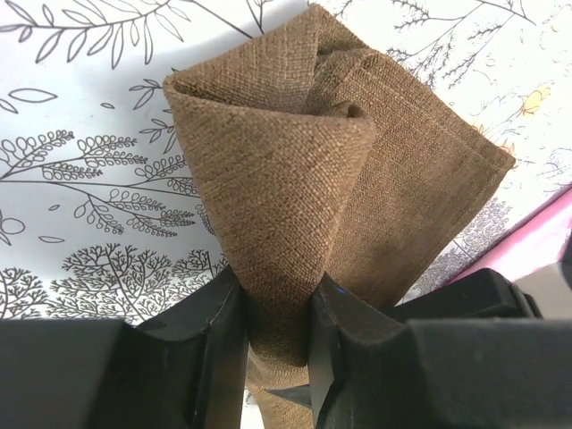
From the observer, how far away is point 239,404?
4.22 inches

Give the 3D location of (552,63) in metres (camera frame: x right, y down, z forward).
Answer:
(0.129, -0.073, 0.163)

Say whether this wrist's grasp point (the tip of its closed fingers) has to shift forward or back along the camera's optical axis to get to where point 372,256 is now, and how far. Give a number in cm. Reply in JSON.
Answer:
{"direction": "forward", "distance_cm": 4.2}

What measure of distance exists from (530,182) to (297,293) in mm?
205

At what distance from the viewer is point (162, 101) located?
0.097 metres

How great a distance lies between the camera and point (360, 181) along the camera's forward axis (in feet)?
0.492

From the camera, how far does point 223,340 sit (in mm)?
76

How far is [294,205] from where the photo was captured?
94mm

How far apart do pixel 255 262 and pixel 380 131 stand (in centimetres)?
7.4

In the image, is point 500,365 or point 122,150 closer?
point 500,365

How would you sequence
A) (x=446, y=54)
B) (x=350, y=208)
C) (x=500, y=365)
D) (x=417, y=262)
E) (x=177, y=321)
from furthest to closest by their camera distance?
(x=417, y=262), (x=350, y=208), (x=446, y=54), (x=177, y=321), (x=500, y=365)

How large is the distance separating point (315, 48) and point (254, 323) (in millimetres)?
91

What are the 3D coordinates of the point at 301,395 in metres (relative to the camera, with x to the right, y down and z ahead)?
(0.012, 0.092, 0.181)

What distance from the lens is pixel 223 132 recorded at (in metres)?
0.087

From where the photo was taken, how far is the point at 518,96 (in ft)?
0.547

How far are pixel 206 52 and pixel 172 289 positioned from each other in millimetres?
91

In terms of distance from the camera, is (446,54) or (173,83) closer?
(173,83)

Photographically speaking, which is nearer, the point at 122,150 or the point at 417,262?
the point at 122,150

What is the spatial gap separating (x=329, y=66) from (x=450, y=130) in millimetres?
77

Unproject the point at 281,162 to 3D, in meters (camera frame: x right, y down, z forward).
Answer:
(0.001, -0.014, 0.088)

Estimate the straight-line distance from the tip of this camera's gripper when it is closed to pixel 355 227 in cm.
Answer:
4.4

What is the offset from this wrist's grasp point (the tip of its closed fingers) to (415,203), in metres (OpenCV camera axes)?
(0.071, -0.025, 0.028)

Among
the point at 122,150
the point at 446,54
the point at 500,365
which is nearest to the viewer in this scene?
the point at 500,365

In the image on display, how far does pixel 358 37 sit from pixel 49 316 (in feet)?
0.468

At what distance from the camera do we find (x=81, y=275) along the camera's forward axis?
11.9 centimetres

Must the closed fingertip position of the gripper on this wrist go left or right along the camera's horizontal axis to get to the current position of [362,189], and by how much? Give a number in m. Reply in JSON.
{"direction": "right", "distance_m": 0.038}

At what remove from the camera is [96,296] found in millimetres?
127
